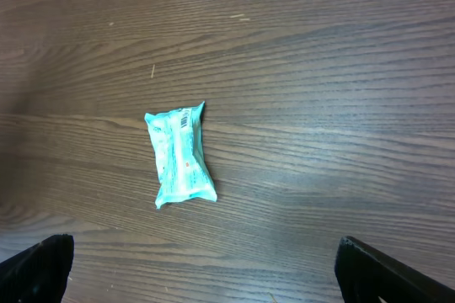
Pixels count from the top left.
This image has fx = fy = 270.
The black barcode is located 26.8 centimetres from the end effector's fingertips.
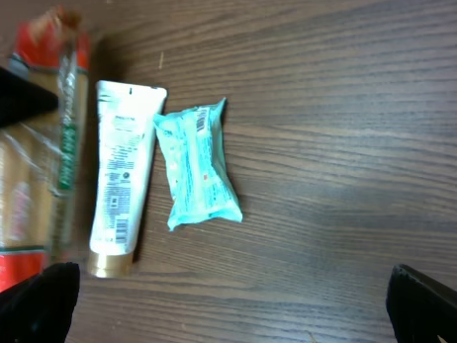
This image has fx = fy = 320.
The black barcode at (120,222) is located 26.8 centimetres from the end effector's fingertips.
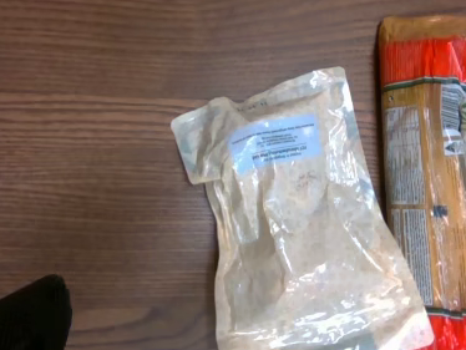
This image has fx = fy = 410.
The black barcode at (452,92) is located 26.8 centimetres from the end effector's fingertips.
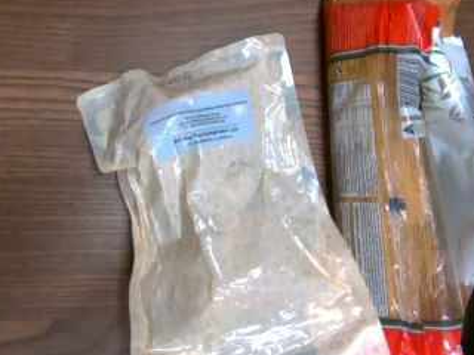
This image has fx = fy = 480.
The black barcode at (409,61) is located 26.7 centimetres from the end effector's fingertips.
